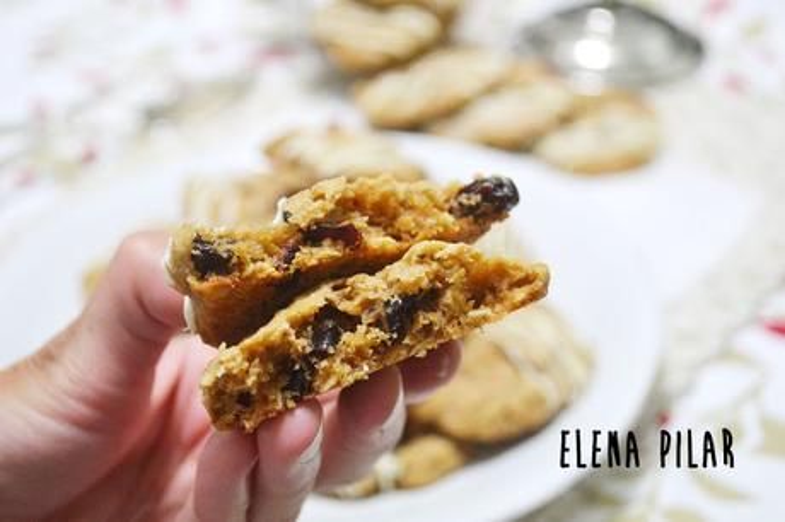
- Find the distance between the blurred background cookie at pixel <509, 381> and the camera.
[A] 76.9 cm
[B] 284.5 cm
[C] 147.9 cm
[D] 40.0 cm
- [D] 40.0 cm
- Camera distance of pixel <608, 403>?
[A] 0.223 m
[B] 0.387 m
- [B] 0.387 m
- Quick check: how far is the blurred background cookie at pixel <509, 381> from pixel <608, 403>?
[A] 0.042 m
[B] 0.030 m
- [B] 0.030 m
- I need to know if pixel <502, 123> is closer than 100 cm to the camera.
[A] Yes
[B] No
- [A] Yes
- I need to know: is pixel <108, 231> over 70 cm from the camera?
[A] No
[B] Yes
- [A] No
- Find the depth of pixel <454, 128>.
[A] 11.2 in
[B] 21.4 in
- [B] 21.4 in
